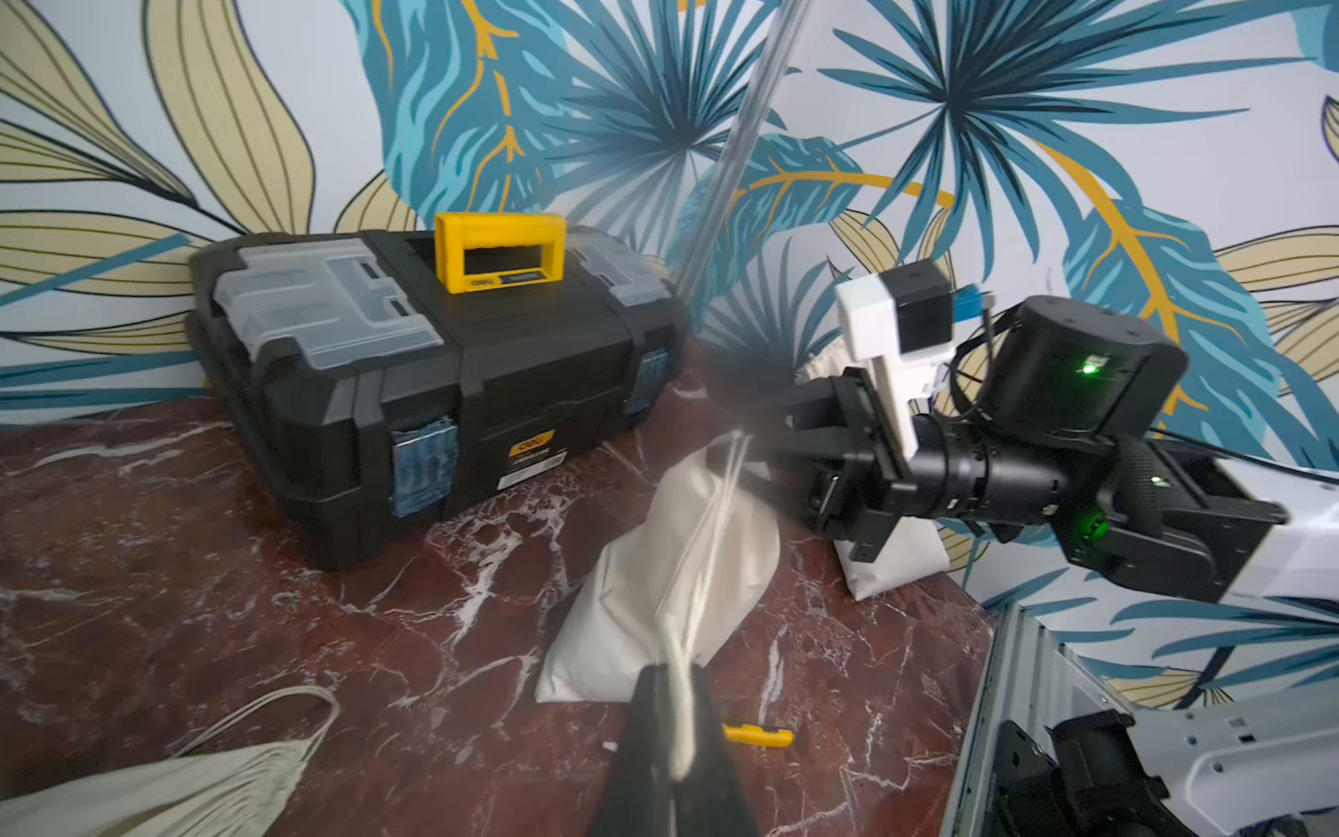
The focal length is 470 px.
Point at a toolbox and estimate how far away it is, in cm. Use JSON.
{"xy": [406, 396], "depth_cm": 31.6}
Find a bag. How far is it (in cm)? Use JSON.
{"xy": [625, 649], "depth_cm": 30.8}
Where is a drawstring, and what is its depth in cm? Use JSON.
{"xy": [295, 690], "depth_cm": 32.1}
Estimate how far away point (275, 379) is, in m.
0.28
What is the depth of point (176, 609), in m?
0.33
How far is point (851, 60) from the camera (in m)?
0.66
